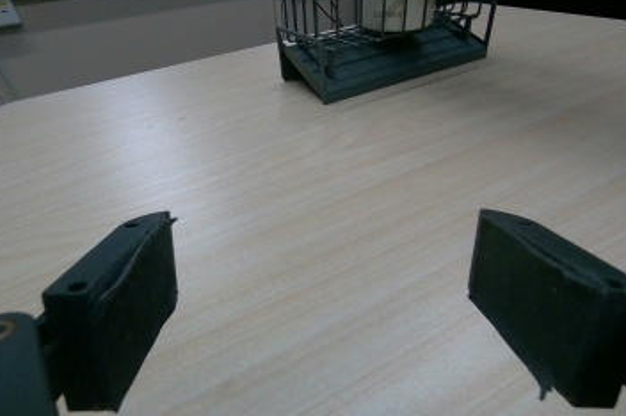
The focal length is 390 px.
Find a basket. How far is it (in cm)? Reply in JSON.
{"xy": [383, 47], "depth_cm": 44.0}
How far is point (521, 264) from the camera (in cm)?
8.1
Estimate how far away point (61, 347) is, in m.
0.065
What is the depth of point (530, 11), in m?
0.632
